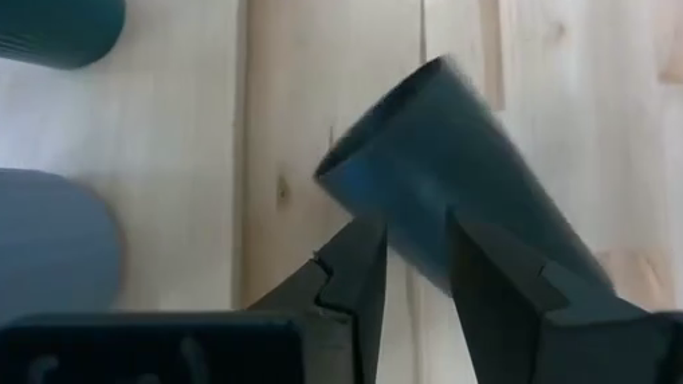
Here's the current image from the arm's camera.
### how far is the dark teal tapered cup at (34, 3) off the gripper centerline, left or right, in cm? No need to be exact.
About 14 cm to the left, I think.

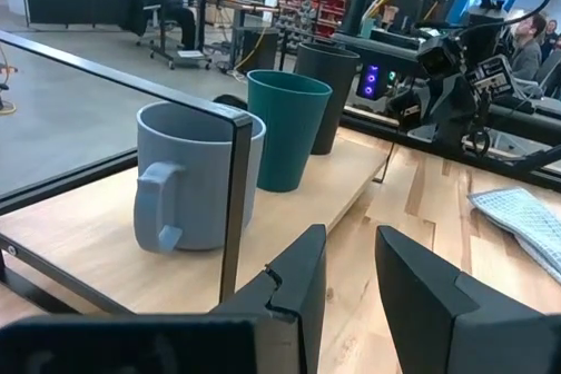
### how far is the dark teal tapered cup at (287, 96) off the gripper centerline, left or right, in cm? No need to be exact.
About 4 cm to the left, I think.

